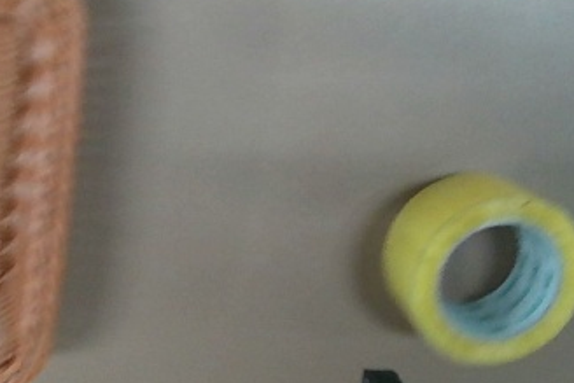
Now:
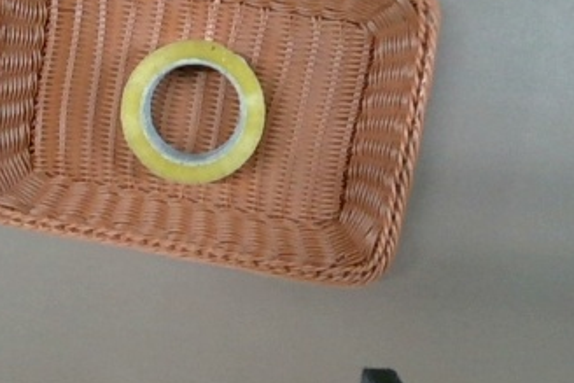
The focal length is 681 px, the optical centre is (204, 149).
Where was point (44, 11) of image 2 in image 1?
out of view
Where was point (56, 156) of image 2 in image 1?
out of view
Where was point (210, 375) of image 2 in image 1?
out of view
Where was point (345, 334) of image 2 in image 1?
out of view
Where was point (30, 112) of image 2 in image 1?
out of view
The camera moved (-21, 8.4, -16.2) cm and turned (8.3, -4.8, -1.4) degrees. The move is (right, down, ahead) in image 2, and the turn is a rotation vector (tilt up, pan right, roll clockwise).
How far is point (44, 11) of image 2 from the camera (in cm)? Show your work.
In image 1: out of view, so can't triangulate
Estimated depth ≈ 57.0 cm
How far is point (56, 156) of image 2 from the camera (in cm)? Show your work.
In image 1: out of view, so can't triangulate
Estimated depth ≈ 58.5 cm
